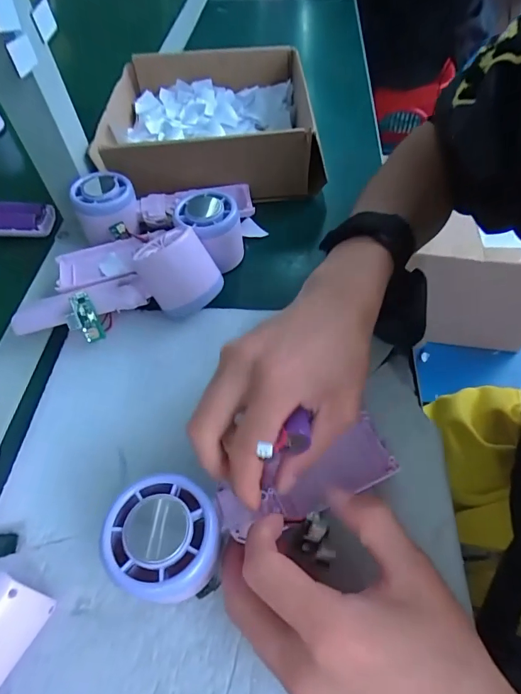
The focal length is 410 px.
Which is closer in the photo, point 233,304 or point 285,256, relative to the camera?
point 233,304

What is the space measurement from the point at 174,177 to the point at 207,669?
391 millimetres

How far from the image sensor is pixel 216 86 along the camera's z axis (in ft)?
1.64

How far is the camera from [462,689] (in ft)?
0.53

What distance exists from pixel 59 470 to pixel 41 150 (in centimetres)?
28.5

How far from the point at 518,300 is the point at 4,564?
1.12 m

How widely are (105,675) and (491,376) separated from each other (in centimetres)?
116.2

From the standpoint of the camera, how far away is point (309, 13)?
81.7 cm

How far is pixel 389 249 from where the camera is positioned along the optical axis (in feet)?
0.88

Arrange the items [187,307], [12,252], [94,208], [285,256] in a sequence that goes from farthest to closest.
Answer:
[12,252], [285,256], [94,208], [187,307]

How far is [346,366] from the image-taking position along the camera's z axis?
22.4cm

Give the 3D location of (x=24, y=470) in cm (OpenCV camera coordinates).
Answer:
(-15.6, 8.2, 27.9)

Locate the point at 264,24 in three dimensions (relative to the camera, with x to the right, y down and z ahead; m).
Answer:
(0.008, -0.674, 0.852)

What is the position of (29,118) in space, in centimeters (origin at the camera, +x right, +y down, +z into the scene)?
(-19.5, -19.4, 35.1)

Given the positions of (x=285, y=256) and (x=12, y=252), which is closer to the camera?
(x=285, y=256)

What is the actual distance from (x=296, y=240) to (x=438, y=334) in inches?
33.18

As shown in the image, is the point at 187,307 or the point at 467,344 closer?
the point at 187,307

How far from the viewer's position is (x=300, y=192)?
0.43 m

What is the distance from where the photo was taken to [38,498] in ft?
0.88

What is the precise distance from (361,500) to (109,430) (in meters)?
0.18

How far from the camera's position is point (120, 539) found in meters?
0.20

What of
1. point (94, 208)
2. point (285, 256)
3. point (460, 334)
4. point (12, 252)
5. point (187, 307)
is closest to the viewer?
point (187, 307)

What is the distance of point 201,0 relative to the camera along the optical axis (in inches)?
30.51
